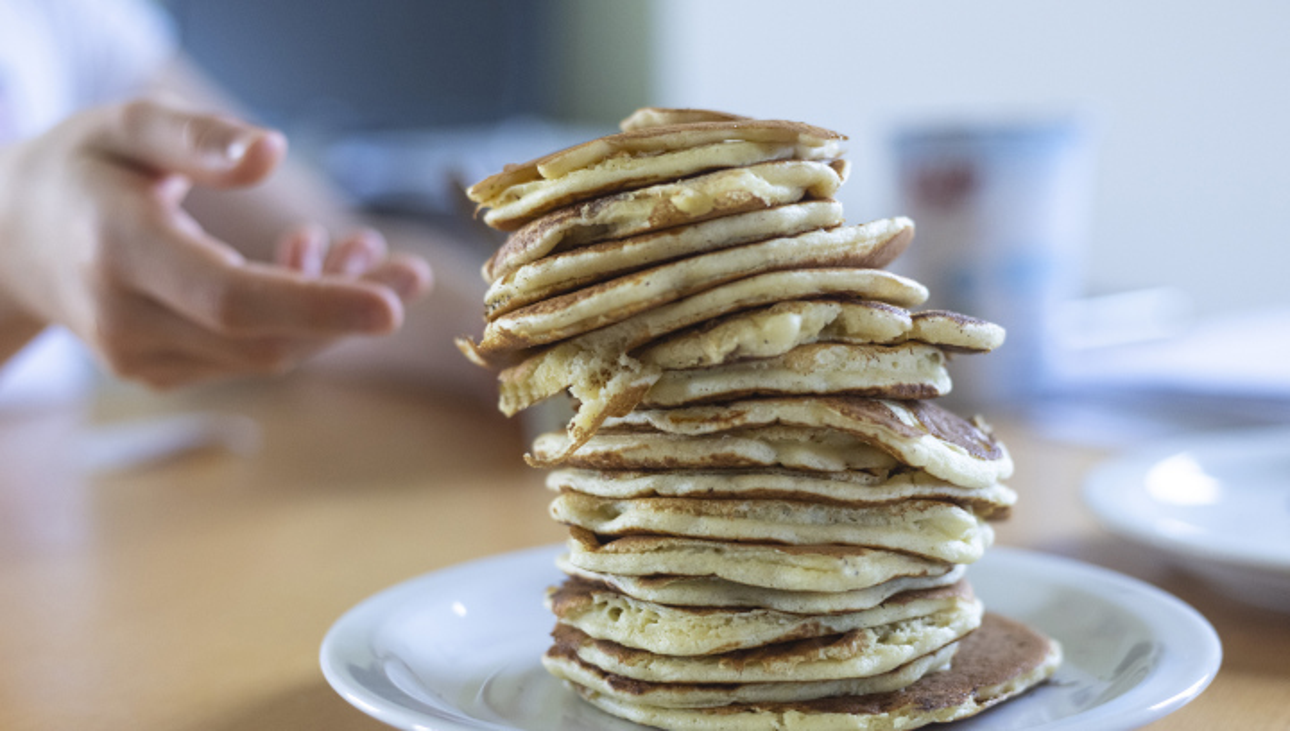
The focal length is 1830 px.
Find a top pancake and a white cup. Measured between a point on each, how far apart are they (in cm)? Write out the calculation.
Top pancake: pixel (642, 163), depth ~ 41.7 cm
White cup: pixel (997, 239), depth ~ 81.9 cm
Offset across the image ~ 15.8 cm
Depth offset = 81.9 - 41.7 = 40.2 cm
Total distance = sqrt(offset across the image**2 + depth offset**2) = sqrt(15.8**2 + 40.2**2) = 43.2 cm
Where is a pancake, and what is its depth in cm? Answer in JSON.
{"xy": [787, 488], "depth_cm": 42.1}
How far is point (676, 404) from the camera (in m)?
0.422
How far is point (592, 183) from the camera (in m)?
0.419
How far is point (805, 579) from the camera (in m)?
0.419
